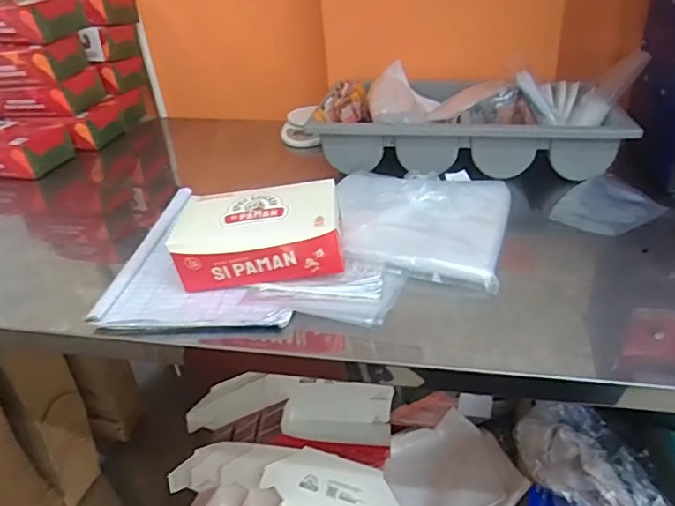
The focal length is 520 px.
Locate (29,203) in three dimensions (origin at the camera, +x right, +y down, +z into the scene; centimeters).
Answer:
(-52.4, -8.5, 93.5)

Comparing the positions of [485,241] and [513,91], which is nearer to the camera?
[485,241]

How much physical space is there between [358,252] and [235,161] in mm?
554

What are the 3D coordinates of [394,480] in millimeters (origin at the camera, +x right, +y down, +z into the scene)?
(124, 489, 1115)

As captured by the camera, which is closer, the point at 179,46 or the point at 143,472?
the point at 179,46

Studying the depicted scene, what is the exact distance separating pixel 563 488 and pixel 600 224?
1.668 ft

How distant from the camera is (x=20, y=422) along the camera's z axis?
1027 millimetres

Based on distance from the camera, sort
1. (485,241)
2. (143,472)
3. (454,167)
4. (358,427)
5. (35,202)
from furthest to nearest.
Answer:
(143,472)
(358,427)
(35,202)
(454,167)
(485,241)

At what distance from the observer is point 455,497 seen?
1061mm

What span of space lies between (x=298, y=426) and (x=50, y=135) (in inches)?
29.81

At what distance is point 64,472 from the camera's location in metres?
1.130

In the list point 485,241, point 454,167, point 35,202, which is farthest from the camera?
point 35,202

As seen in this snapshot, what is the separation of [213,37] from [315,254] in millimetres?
826

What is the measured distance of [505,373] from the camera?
46.7 cm

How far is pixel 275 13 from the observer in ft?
3.568

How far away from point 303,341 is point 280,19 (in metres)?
0.760

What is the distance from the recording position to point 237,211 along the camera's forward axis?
59.0 cm

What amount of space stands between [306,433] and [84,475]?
478mm

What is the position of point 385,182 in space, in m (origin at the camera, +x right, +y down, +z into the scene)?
(0.071, -0.103, 0.766)

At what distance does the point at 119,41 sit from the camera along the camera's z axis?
43.57 inches

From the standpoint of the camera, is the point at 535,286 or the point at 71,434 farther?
the point at 71,434

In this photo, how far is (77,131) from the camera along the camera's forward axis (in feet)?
3.310

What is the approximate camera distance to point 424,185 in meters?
0.743
